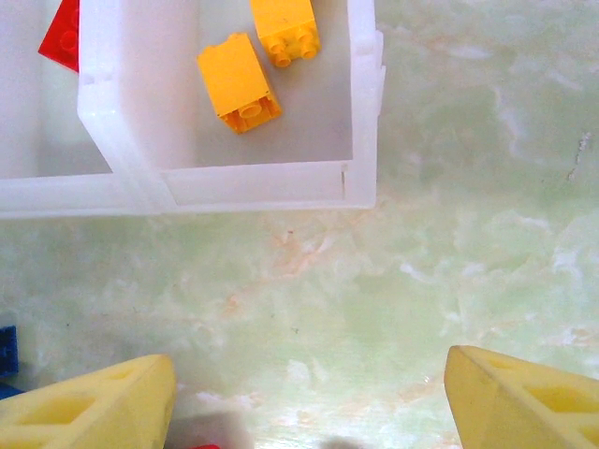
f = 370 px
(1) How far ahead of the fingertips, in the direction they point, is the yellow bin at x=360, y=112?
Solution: ~8.4 centimeters
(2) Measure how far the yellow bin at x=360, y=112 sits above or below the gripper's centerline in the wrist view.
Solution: 5.2 centimeters up
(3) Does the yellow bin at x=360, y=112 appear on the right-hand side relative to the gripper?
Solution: yes
